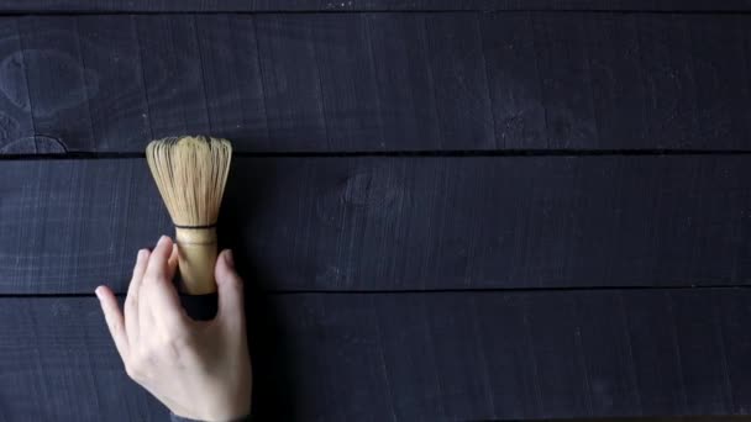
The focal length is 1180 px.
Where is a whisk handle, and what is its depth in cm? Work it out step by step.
Pixel: (197, 259)
Edges: (194, 228), (199, 294)
Size in the image = sqrt((199 - 194)^2 + (294 - 228)^2) = 66 px
True size: about 4.5 cm
Distance from the camera = focal length * true size / size in the image = 1180 * 4.5 / 66 = 80.5 cm
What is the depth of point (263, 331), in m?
0.84
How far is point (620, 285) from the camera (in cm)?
84.5
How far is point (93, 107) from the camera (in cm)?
82.7
